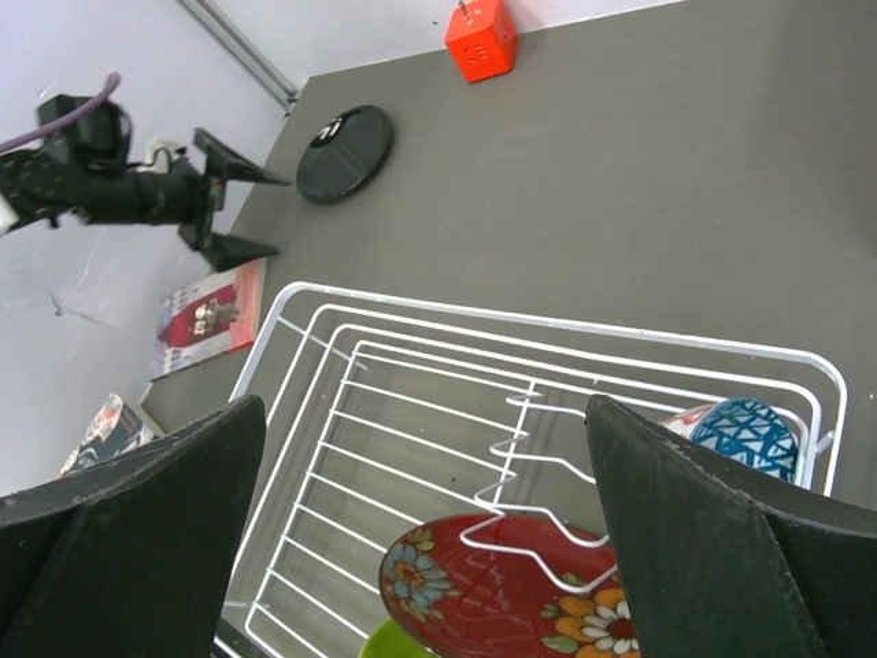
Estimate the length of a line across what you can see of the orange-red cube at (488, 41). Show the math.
Physical size ≈ 8.5 cm
Edge pixels: (444, 41), (517, 41)
Size in the image = 517 - 444 = 73 px
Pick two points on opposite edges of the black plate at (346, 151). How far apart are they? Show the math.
Physical size ≈ 14.8 cm
Edge pixels: (303, 197), (386, 114)
Size in the image = √((386 - 303)² + (197 - 114)²) = 117 px
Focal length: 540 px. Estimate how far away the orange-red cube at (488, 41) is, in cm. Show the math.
Depth = focal length · physical size / size in the image = 540 · 8.5 / 73 = 62.9 cm
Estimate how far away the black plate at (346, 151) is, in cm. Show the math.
Depth = focal length · physical size / size in the image = 540 · 14.8 / 117 = 68.3 cm
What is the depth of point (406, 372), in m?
0.509
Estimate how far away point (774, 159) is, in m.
0.413
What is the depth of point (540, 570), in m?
0.326
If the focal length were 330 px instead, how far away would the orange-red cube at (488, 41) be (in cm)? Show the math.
Depth = focal length · physical size / size in the image = 330 · 8.5 / 73 = 38.4 cm
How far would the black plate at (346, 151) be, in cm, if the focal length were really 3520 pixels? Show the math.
Depth = focal length · physical size / size in the image = 3520 · 14.8 / 117 = 445.3 cm
